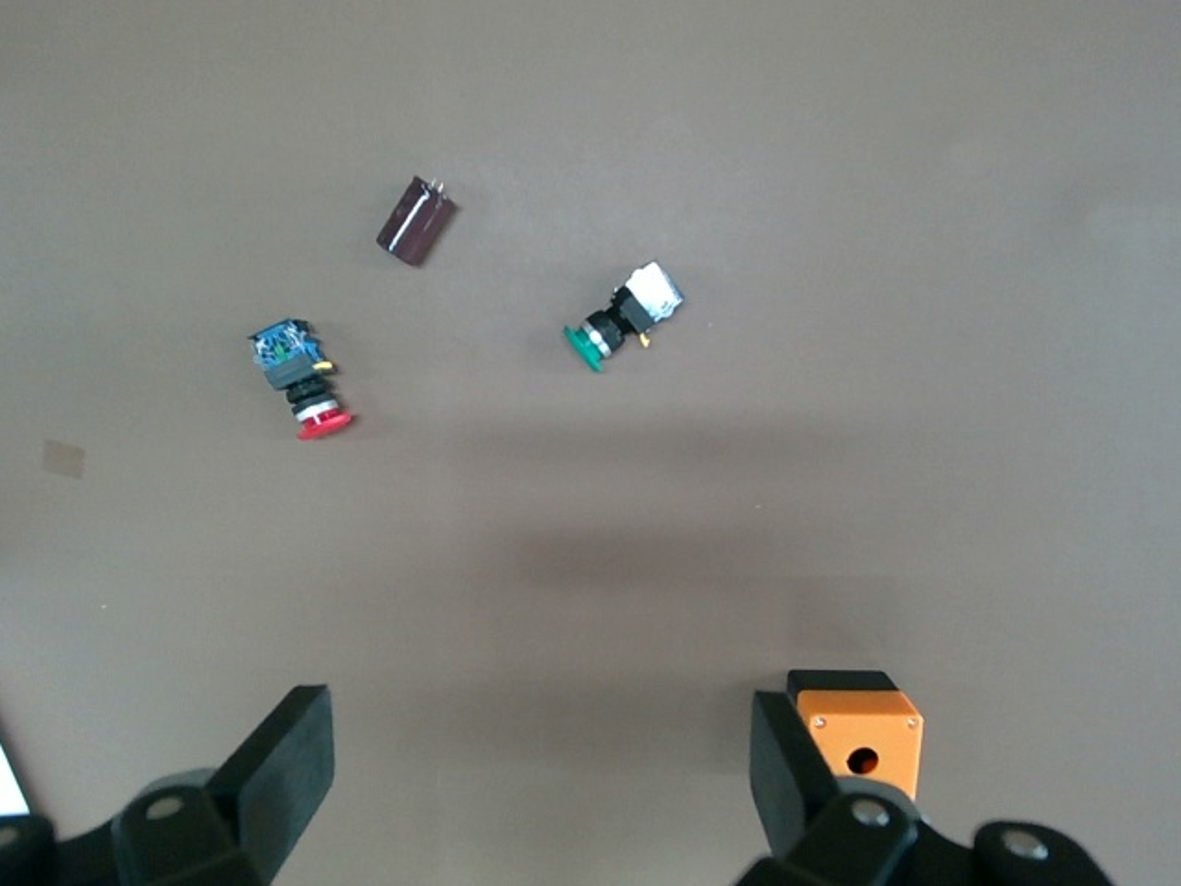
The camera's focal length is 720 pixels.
Tell me the distance from the camera to the purple cylinder. I need it in cm.
Answer: Estimated at 46.4 centimeters.
Is the breadth of the purple cylinder smaller than 1.4 centimeters?
Answer: No.
